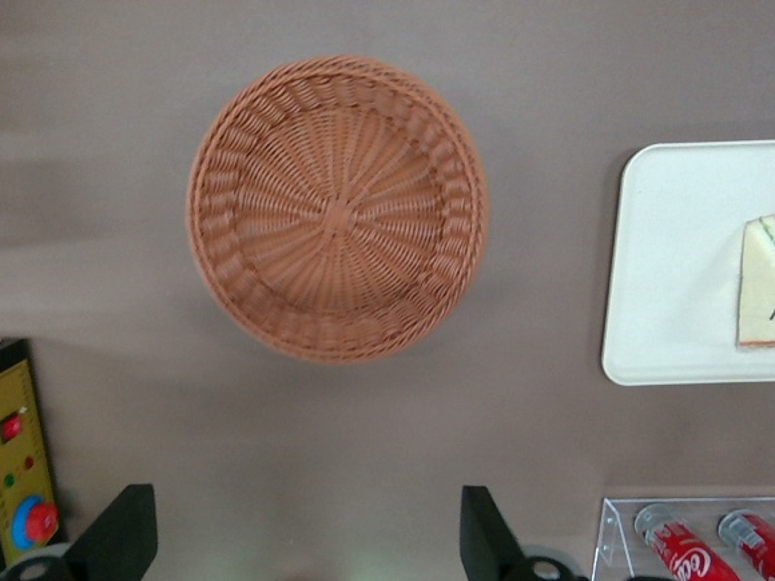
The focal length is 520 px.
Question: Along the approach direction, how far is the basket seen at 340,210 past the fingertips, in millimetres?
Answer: 402

